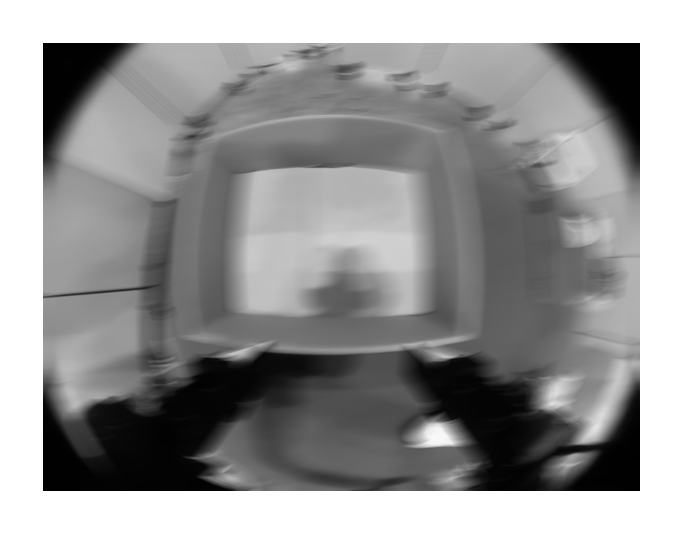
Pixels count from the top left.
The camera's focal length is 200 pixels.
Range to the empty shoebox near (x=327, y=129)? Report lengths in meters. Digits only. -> 0.229
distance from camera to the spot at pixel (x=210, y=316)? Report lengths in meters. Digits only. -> 0.252
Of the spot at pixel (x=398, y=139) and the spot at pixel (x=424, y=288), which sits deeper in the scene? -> spot at pixel (x=424, y=288)
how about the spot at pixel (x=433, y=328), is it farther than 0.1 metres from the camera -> Yes
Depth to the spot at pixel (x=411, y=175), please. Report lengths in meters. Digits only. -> 0.338
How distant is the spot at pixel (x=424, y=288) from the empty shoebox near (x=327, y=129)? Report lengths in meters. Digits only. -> 0.312
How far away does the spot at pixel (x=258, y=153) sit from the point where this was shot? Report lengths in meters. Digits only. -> 0.275
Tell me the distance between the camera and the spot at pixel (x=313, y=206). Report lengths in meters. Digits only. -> 0.338
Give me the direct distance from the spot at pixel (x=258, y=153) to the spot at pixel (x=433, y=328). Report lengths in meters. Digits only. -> 0.395
